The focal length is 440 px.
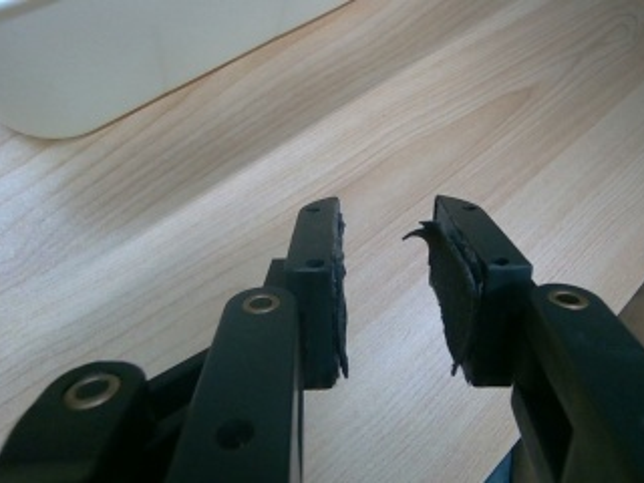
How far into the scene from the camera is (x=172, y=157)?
0.184 meters

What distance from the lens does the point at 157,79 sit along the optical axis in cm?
17.2

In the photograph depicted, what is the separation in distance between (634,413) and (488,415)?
151mm

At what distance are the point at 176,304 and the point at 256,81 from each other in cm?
10.5

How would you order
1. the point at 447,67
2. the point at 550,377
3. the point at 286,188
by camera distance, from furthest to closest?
1. the point at 447,67
2. the point at 286,188
3. the point at 550,377

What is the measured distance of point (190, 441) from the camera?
0.052 m

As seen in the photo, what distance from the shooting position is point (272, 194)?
0.621 ft

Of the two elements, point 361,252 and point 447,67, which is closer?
point 361,252

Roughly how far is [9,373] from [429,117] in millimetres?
202

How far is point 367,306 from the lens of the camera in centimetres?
18.6

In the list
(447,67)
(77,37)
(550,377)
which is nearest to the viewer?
(550,377)

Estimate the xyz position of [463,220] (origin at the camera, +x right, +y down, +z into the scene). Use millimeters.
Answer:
(31, -5, 93)

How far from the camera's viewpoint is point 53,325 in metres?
0.159

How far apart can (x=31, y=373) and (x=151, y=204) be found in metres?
0.071

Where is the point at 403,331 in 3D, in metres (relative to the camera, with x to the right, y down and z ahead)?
(0.035, 0.039, 0.186)

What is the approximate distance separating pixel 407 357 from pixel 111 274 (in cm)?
12.1

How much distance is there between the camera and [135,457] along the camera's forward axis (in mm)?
60

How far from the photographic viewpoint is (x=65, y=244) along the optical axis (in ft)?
0.548

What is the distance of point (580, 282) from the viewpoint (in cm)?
21.3

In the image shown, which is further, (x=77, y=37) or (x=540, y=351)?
(x=77, y=37)

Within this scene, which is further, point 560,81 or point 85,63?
point 560,81

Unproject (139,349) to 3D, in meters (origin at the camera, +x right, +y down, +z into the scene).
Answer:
(-0.065, 0.039, 0.163)

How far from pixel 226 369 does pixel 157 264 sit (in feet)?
0.394
